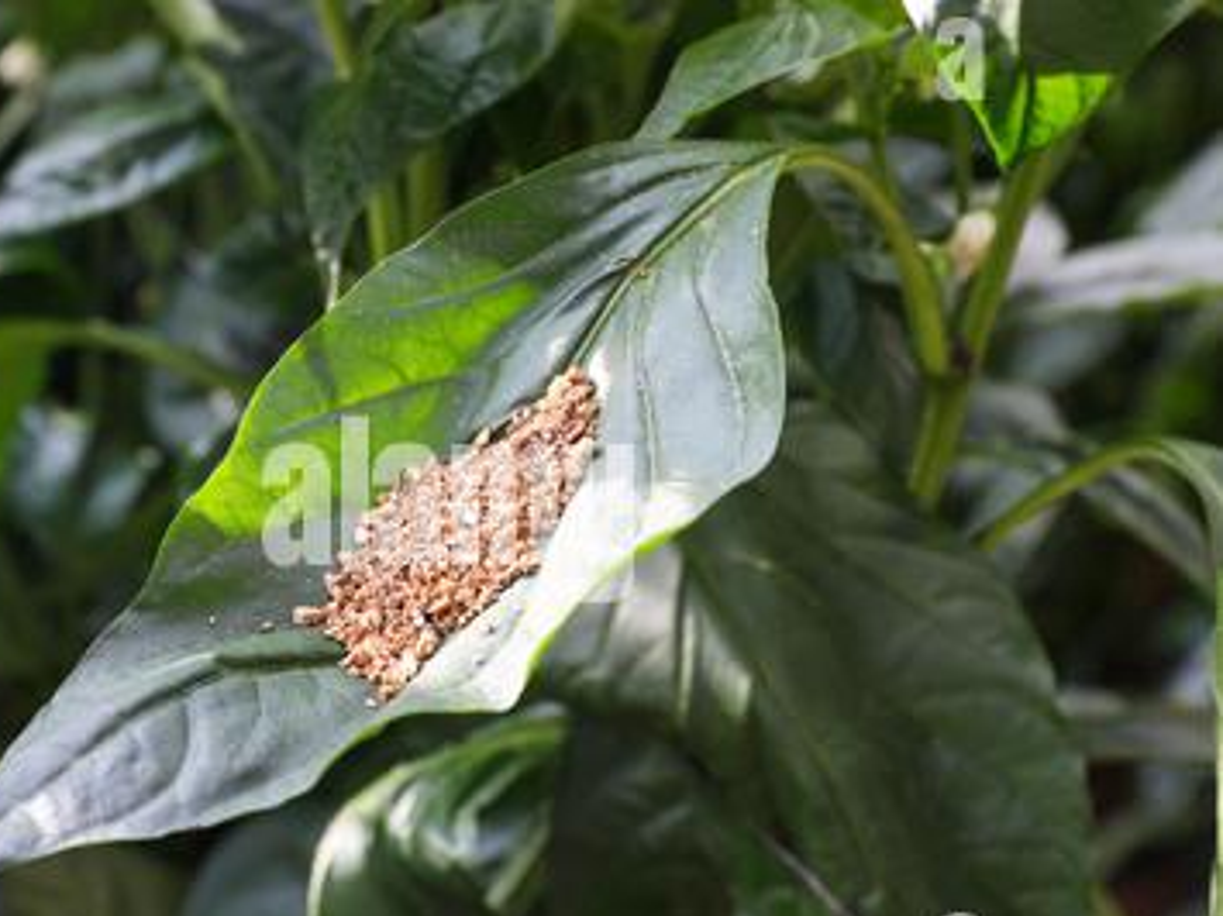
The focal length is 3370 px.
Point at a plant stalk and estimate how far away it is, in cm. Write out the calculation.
Location: (980, 325)
Edges: (918, 497), (1066, 139)
Apparent span = √((1066 − 918)² + (497 − 139)²) = 387 px
Real span ≈ 5.7 cm
Distance = focal length × real span / apparent span = 3370 × 5.7 / 387 = 49.6 cm
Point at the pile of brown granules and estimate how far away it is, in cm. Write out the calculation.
Location: (456, 535)
Edges: (342, 662), (594, 390)
Apparent span = √((594 − 342)² + (662 − 390)²) = 371 px
Real span ≈ 4.3 cm
Distance = focal length × real span / apparent span = 3370 × 4.3 / 371 = 39.1 cm
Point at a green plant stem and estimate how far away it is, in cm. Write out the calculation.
Location: (904, 259)
Edges: (825, 149), (952, 377)
Apparent span = √((952 − 825)² + (377 − 149)²) = 261 px
Real span ≈ 3.7 cm
Distance = focal length × real span / apparent span = 3370 × 3.7 / 261 = 47.8 cm
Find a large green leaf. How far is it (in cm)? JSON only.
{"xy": [432, 387], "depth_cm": 41.5}
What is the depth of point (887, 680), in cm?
47.5
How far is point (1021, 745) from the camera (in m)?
0.47
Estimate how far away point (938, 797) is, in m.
0.47
